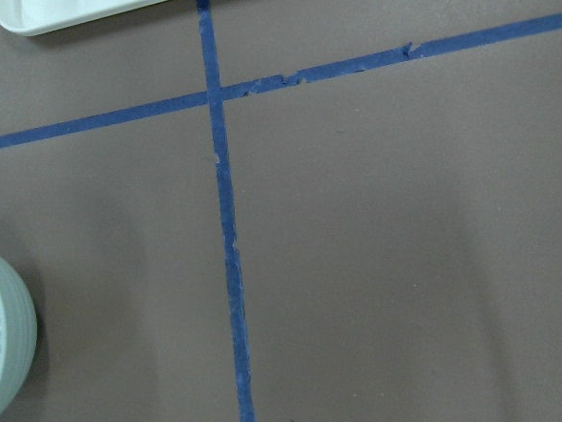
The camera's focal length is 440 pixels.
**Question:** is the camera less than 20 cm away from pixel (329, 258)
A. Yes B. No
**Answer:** B.

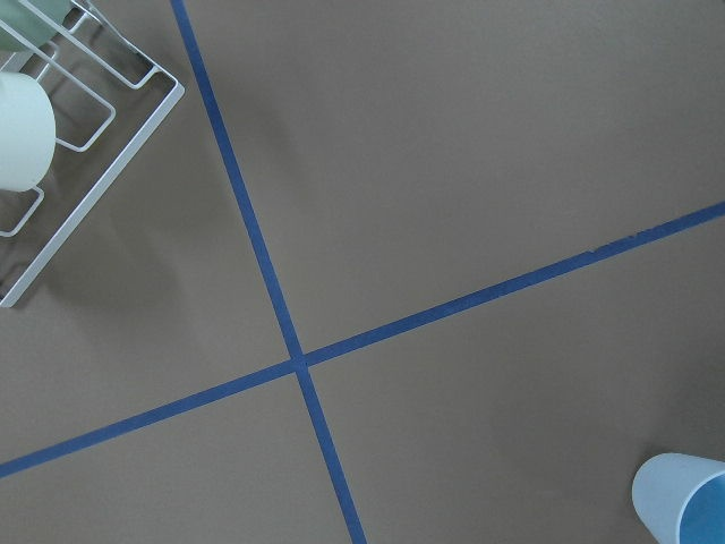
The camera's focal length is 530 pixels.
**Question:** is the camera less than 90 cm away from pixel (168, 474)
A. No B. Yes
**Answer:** B.

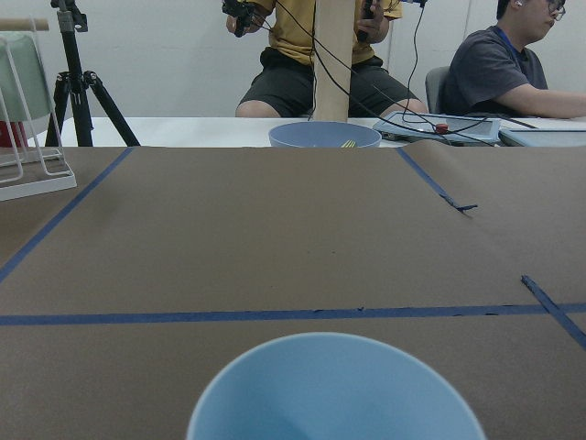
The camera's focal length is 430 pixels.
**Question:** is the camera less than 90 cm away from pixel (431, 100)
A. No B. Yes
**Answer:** A.

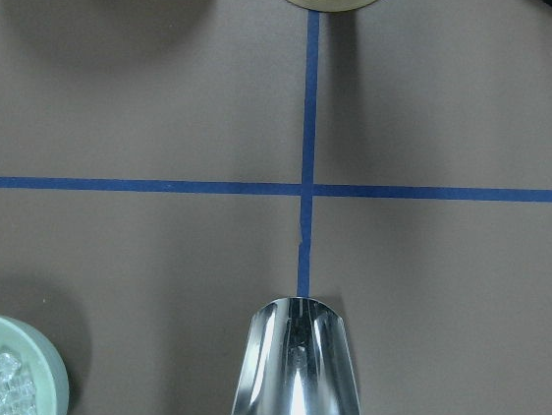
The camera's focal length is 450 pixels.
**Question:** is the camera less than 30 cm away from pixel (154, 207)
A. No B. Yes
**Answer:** A.

